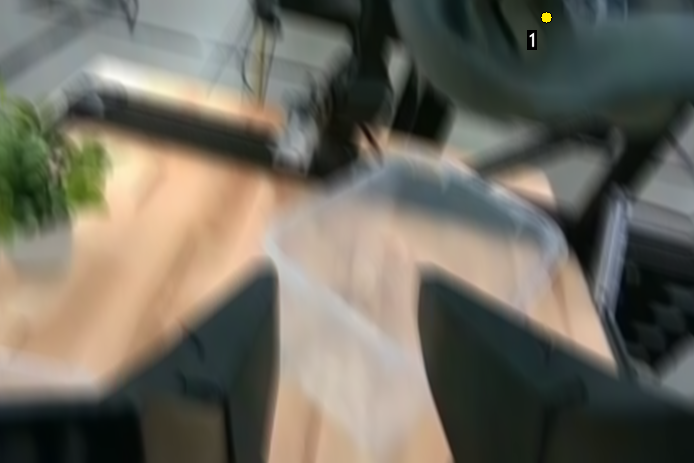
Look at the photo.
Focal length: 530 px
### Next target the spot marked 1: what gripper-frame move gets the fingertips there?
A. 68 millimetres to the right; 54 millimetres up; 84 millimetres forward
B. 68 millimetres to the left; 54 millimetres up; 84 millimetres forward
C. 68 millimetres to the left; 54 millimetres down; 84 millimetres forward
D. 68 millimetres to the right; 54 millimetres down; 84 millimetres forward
A. 68 millimetres to the right; 54 millimetres up; 84 millimetres forward

